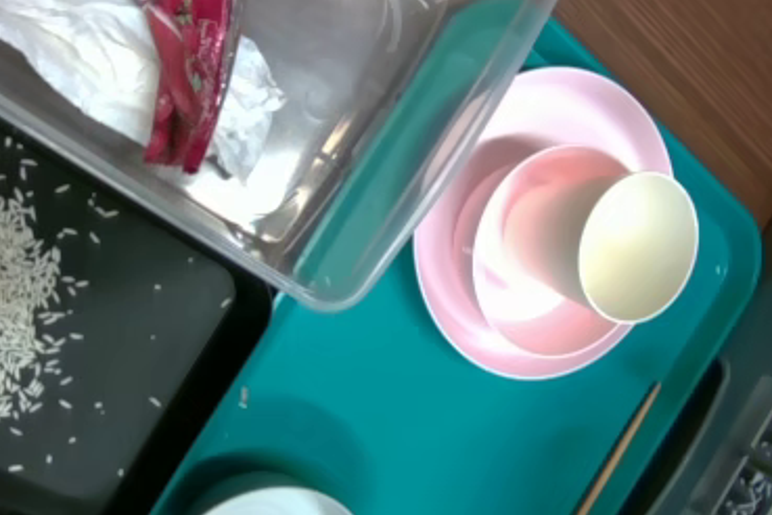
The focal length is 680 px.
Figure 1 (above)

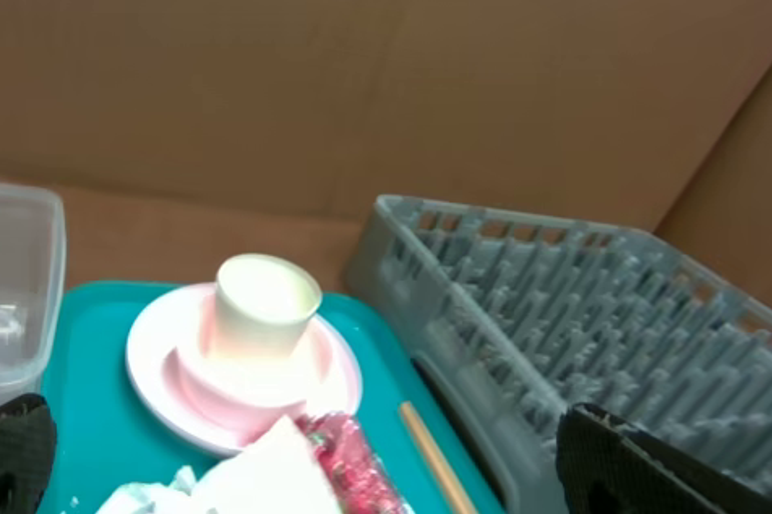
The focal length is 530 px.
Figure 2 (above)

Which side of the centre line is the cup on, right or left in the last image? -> left
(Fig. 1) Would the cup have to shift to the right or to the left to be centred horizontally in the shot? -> left
